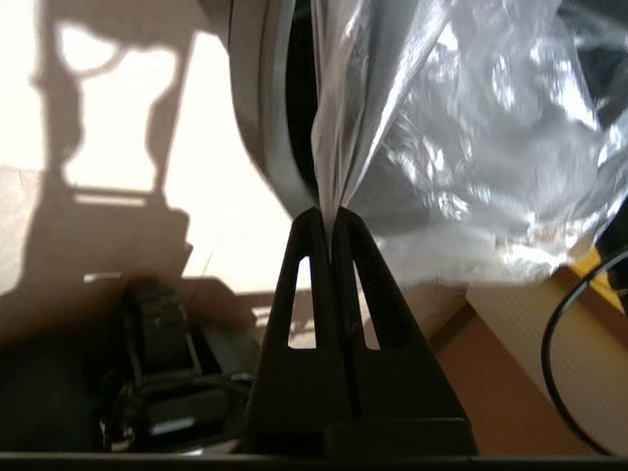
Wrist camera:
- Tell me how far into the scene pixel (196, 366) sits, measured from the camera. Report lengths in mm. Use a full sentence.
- The camera is separated from pixel (196, 366) by 515 mm.
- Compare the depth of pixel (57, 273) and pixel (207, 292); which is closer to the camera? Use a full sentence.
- Of pixel (57, 273) and pixel (207, 292), the one in front from the camera's view is pixel (57, 273).
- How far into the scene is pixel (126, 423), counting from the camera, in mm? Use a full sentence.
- The estimated depth of pixel (126, 423) from the camera is 405 mm.
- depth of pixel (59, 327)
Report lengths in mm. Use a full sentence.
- The scene depth at pixel (59, 327) is 563 mm.
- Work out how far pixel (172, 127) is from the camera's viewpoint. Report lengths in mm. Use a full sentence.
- Along the camera's viewing axis, pixel (172, 127) is 440 mm out.
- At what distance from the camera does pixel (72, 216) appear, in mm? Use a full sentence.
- Pixel (72, 216) appears at a camera distance of 457 mm.
